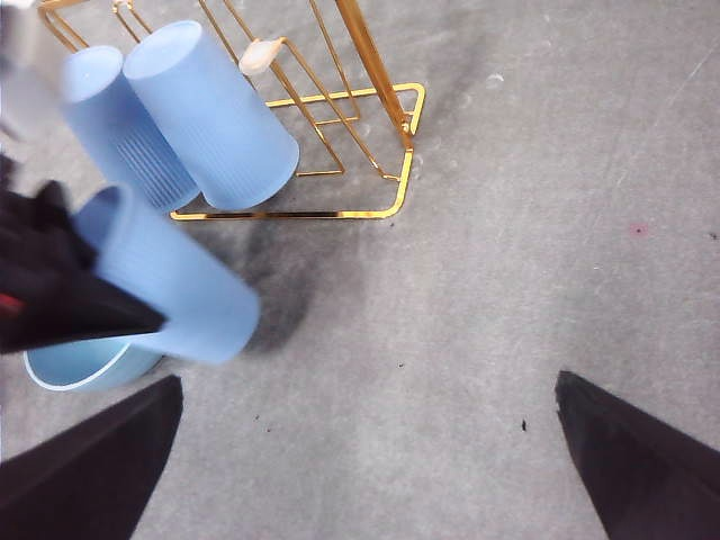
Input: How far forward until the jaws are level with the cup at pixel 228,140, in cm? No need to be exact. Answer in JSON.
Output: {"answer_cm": 24}
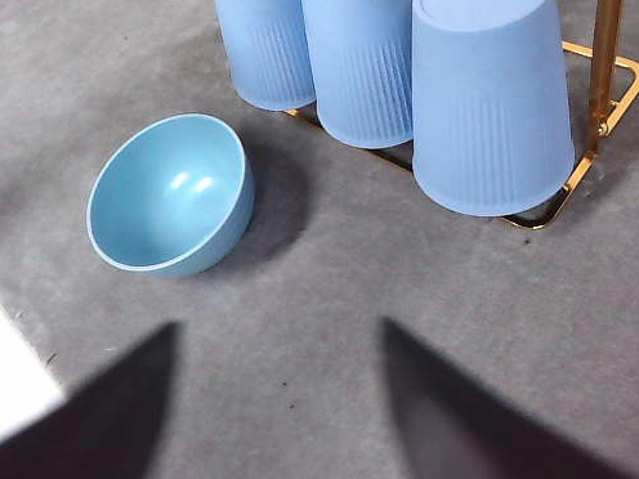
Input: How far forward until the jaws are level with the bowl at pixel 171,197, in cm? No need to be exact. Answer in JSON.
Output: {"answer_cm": 30}
